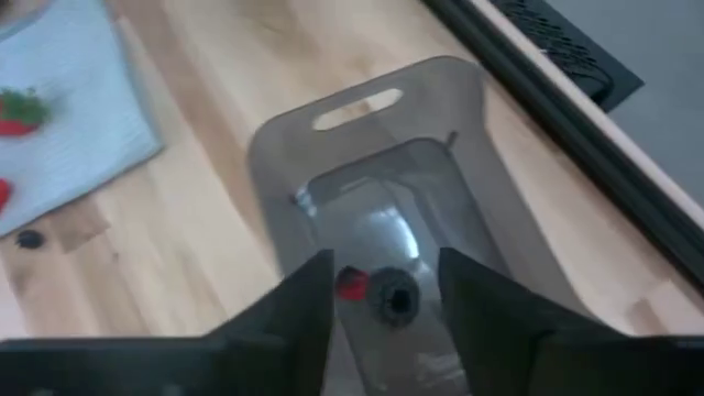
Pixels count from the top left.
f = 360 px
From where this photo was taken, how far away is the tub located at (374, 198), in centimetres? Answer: 26.8 cm
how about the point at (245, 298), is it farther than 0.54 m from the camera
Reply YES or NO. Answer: NO
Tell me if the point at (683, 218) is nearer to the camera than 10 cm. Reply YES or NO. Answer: NO
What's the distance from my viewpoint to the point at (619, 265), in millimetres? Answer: 245 mm
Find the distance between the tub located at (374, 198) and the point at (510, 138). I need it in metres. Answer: 0.116 m
